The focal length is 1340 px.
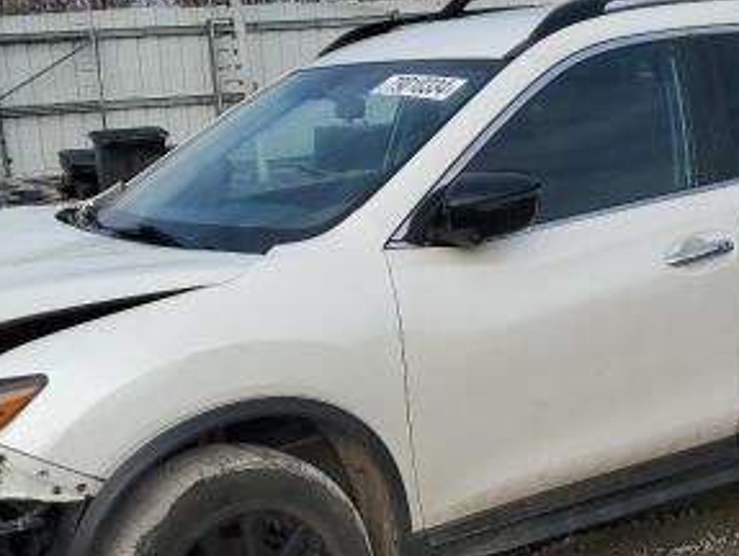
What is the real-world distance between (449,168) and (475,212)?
0.27m

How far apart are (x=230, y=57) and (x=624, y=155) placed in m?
19.2

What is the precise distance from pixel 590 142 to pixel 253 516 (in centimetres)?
153

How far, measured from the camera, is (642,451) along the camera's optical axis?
13.2 feet

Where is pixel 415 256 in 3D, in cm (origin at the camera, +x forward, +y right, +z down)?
(358, 12, -6)

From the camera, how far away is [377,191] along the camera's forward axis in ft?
12.0

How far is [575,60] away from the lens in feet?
13.1

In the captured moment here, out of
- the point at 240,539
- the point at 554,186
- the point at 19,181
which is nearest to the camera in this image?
the point at 240,539

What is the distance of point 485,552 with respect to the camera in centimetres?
375

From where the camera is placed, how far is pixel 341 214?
11.8ft

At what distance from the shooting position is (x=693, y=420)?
4103 millimetres

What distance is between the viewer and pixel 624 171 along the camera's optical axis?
4.02 m

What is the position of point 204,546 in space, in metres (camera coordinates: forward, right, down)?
(3.23, -0.40, 0.66)

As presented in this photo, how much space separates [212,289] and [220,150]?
4.36ft

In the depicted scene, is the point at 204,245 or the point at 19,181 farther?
the point at 19,181

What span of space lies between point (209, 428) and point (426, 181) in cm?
93

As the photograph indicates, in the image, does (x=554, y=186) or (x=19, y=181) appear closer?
(x=554, y=186)

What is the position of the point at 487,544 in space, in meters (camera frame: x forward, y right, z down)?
(3.75, 0.34, 0.76)

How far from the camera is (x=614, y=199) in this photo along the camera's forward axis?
3.97 m

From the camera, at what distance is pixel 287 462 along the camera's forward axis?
3358 mm

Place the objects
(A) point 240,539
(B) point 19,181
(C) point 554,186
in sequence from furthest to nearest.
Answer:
(B) point 19,181, (C) point 554,186, (A) point 240,539

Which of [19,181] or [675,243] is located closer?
[675,243]

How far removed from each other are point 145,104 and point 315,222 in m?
19.1
